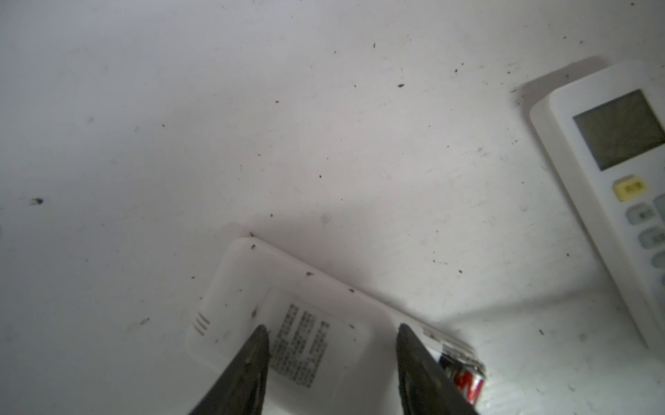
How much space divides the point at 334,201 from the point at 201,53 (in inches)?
4.45

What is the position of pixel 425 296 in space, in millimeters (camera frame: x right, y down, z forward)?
(47, 44, 117)

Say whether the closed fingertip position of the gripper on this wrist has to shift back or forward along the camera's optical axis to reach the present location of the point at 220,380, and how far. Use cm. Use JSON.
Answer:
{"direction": "back", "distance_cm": 2.7}

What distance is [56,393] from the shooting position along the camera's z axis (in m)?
0.114

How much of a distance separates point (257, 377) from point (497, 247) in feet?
0.395

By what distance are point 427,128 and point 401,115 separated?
0.61 inches

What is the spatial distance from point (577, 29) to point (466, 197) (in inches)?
4.52

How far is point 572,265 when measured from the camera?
11.6 cm

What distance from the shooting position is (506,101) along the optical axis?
128 mm

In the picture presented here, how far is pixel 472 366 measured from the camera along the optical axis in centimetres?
10.7

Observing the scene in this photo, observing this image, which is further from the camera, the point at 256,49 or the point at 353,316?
the point at 256,49

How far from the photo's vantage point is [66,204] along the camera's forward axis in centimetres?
12.6

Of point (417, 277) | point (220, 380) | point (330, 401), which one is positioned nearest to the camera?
point (220, 380)

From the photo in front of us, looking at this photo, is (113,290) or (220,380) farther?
(113,290)

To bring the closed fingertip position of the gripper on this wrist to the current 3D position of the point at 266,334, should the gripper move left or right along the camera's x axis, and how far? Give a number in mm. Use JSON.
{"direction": "left", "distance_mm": 25}

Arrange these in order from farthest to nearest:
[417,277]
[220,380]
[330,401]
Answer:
[417,277], [330,401], [220,380]

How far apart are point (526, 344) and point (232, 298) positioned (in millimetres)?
140

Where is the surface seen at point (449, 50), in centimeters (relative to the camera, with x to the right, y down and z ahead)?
(6.7, -8.1, 13.2)

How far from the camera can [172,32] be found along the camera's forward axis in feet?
0.457

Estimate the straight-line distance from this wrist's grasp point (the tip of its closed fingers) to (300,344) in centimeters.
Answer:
1.4

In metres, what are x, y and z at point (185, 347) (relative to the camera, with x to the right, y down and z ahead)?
(-0.072, 0.067, 0.116)

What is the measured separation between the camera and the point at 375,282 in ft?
0.387

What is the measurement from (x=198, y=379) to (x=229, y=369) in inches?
2.57

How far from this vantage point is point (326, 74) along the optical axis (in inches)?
5.22

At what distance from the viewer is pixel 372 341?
0.099 metres

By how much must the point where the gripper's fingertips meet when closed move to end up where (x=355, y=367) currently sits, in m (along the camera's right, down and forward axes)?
(0.011, 0.014, 0.004)

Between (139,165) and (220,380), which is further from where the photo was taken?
(139,165)
